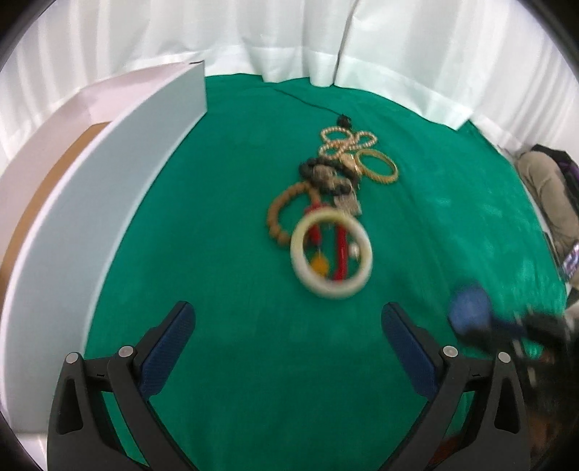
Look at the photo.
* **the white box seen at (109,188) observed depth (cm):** 14.7
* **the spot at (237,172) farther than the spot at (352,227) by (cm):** 4.3
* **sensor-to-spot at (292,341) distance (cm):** 15.4
